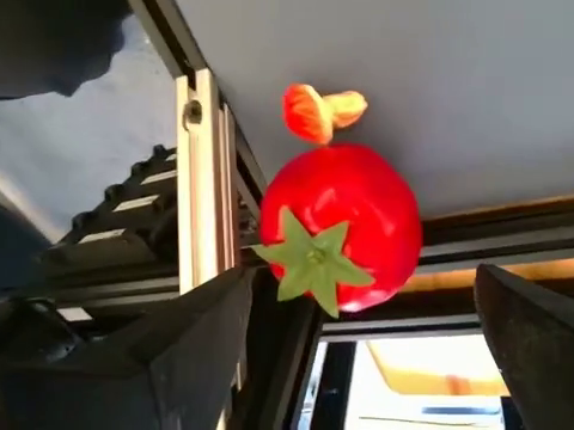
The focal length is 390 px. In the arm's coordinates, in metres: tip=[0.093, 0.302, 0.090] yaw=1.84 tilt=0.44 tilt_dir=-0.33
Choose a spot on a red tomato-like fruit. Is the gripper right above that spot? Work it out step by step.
Red tomato-like fruit: at (347, 227)
Spot straight below the gripper: (410, 127)
Offset right in the picture: about -0.015 m
Offset up in the picture: about -0.012 m
Picture right, in the arm's axes = (cos(yaw), sin(yaw)) = (cos(1.84), sin(1.84)) = (-0.266, 0.964)
Picture up, in the arm's axes = (-sin(yaw), cos(yaw)) = (-0.964, -0.266)
Move = offset right * picture right + offset up * picture up = -0.015 * (-0.266, 0.964) + (-0.012) * (-0.964, -0.266) = (0.016, -0.011) m
Target = tip + move = (0.093, 0.302) + (0.016, -0.011) = (0.109, 0.291) m
Distance to move = sqrt(0.016^2 + (-0.011)^2) = 0.019 m
Lined up (within 0.02 m)? 0.019 < 0.02, so yes
